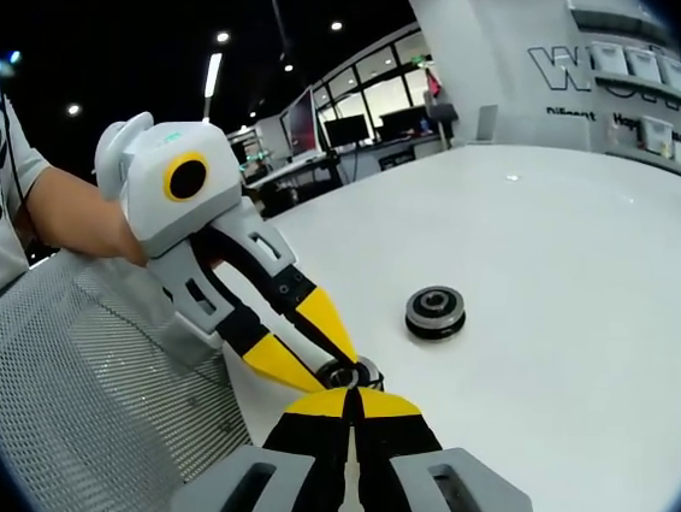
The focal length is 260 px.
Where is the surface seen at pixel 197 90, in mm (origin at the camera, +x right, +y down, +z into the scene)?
(-2155, -2458, 2774)

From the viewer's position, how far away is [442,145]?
234.5cm

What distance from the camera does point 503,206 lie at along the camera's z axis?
1.052 ft

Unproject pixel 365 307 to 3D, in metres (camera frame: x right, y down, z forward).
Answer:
(0.021, 0.045, 0.217)

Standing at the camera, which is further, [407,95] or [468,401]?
[407,95]

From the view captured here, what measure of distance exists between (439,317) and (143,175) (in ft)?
0.625

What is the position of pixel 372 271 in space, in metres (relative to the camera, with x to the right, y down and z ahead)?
(0.034, 0.017, 0.268)

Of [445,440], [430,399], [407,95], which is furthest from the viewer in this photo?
[407,95]

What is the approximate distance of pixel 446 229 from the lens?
305 mm

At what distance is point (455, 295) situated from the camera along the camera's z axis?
165mm

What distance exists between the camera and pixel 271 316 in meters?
0.248

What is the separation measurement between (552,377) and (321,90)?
18.351ft

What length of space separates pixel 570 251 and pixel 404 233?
0.213 metres

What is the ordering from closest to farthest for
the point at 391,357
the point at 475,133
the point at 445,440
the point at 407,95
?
the point at 445,440
the point at 391,357
the point at 475,133
the point at 407,95

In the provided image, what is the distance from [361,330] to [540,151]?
0.975 metres

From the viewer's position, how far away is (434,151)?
7.725ft

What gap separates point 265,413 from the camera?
142 millimetres

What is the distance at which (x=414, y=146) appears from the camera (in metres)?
2.222

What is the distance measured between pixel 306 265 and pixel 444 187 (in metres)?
0.338

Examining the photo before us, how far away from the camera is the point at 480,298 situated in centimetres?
18.0

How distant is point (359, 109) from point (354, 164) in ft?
8.638

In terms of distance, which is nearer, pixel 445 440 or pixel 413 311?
pixel 445 440

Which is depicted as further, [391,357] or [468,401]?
[391,357]
